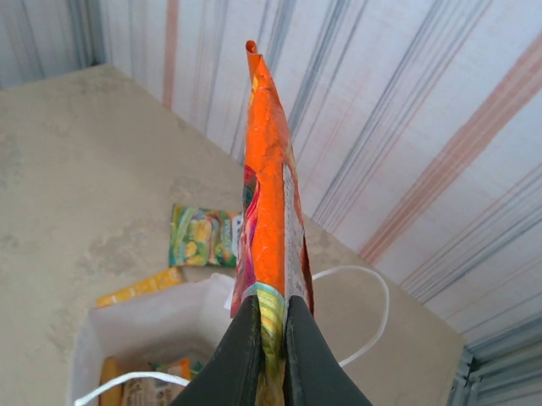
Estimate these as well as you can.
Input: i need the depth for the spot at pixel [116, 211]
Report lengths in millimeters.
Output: 632 millimeters
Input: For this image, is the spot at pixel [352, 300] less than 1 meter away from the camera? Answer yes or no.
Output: yes
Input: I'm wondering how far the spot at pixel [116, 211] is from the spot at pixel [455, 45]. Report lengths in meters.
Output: 0.612 meters
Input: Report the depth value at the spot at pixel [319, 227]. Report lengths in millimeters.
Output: 735 millimeters
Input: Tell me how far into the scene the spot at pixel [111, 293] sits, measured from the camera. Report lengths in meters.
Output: 0.527 meters
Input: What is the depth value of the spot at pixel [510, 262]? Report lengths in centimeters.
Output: 52.1 centimeters
